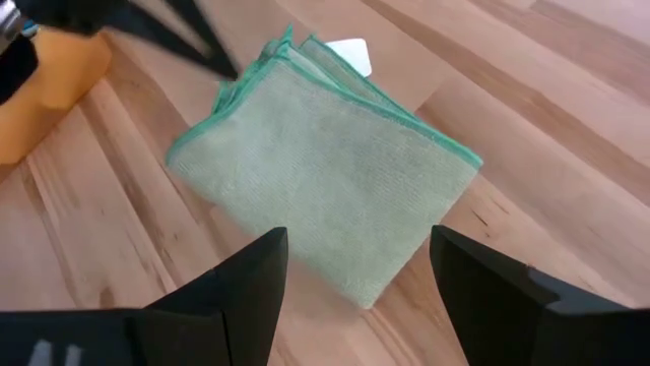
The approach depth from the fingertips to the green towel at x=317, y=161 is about 14 centimetres.
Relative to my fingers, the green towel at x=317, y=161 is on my left.
